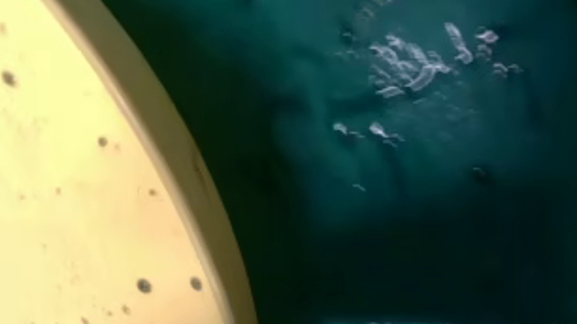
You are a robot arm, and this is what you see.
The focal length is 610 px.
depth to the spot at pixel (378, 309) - 10.3 centimetres
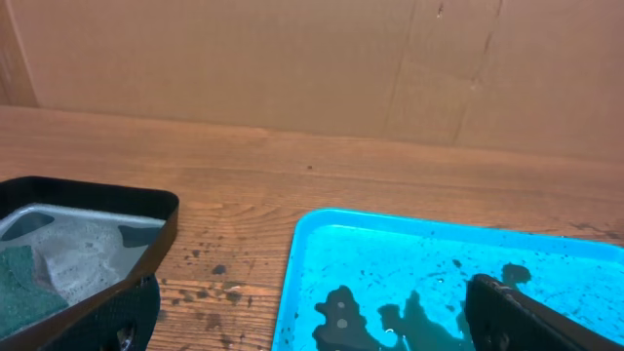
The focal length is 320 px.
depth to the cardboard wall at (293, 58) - 55.5 centimetres
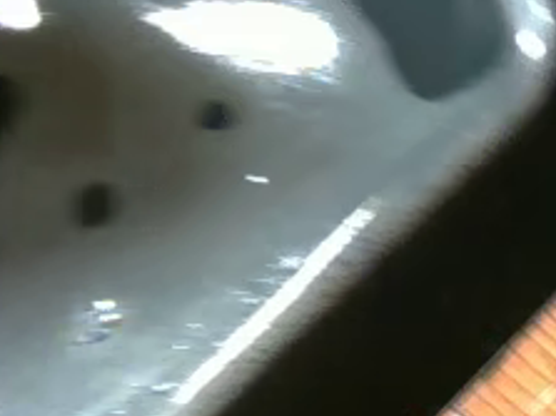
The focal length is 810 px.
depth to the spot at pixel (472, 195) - 15.5 centimetres
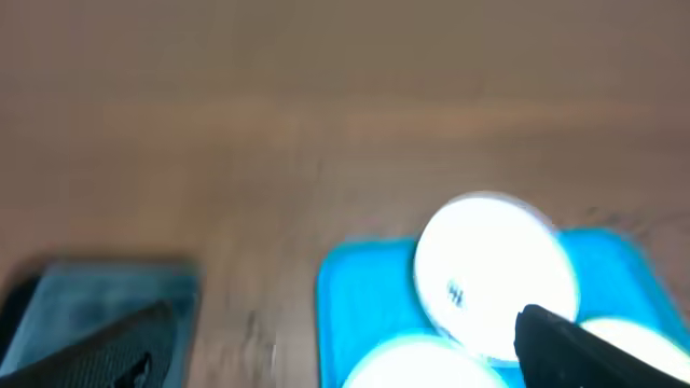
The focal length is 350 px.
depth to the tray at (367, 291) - 40.5 centimetres
